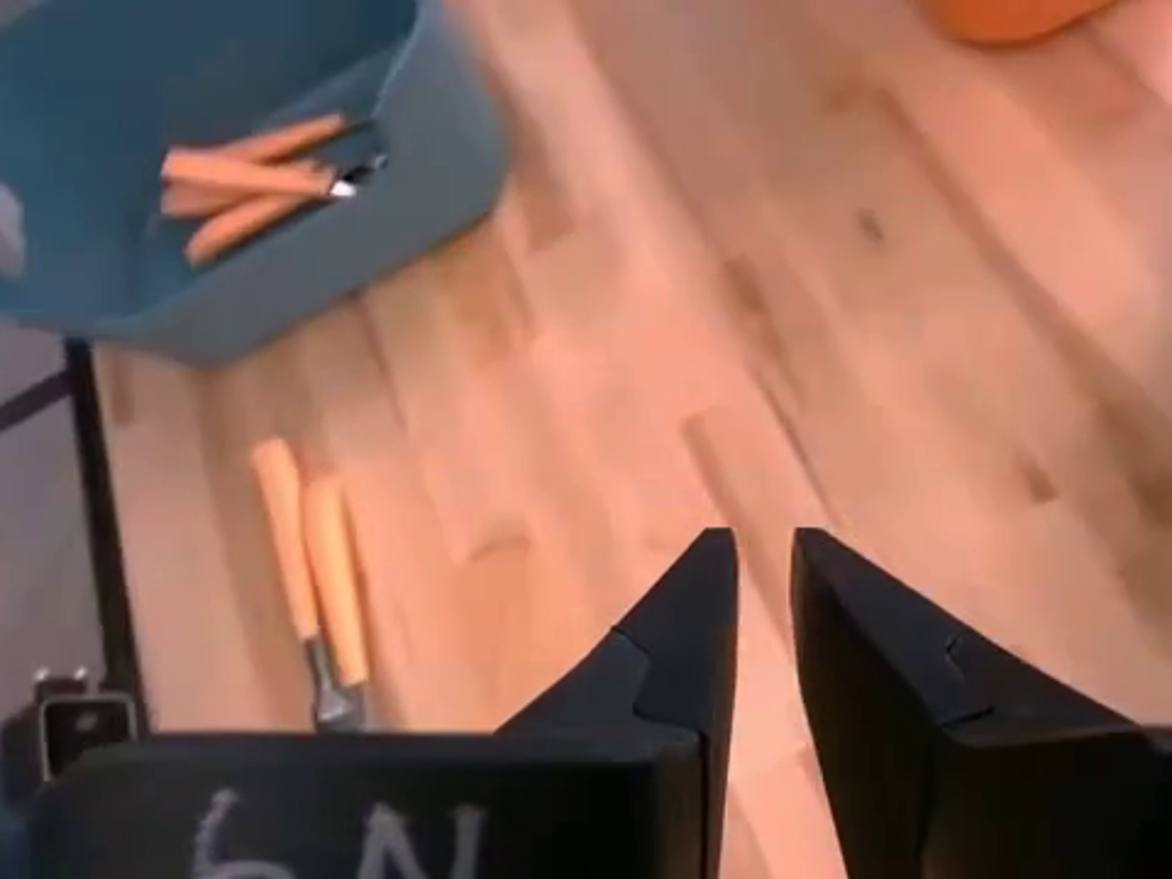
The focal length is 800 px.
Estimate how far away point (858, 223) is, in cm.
38.7
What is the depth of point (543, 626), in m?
0.368
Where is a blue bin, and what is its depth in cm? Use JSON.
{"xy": [108, 81], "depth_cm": 45.6}
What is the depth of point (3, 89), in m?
0.428
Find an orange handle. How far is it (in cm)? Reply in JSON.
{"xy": [330, 550], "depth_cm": 39.8}
